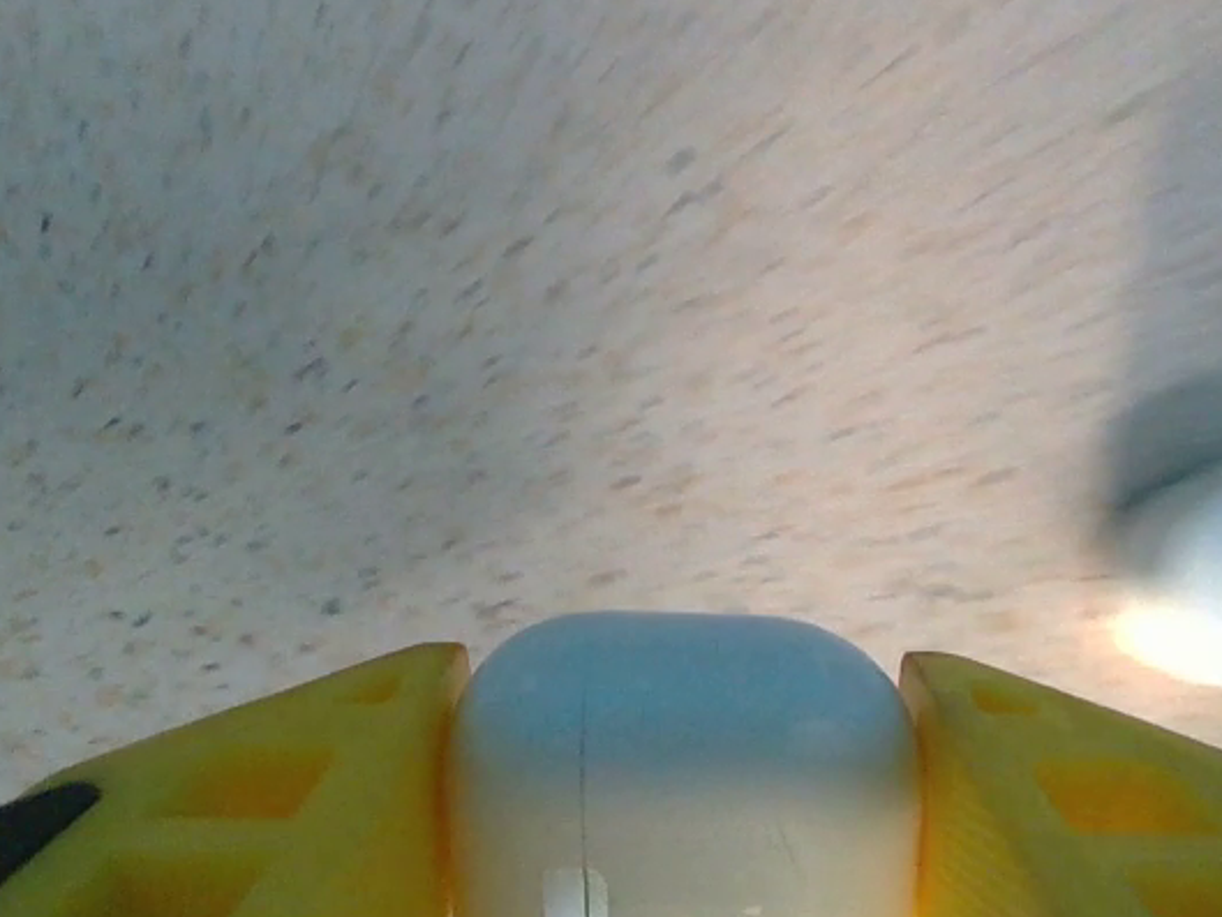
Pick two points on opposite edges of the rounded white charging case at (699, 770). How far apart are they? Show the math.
True size: about 4.0 cm
Endpoints: (456, 770), (913, 770)
Size in pixels = 913 - 456 = 457 px
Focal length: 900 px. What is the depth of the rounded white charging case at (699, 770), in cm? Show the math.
Depth = focal length * true size / size in pixels = 900 * 4.0 / 457 = 7.9 cm
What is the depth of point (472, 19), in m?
0.179
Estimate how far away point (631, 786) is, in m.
0.074
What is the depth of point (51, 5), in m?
0.163
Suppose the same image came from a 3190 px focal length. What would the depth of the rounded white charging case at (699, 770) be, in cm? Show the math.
Depth = focal length * true size / size in pixels = 3190 * 4.0 / 457 = 27.9 cm
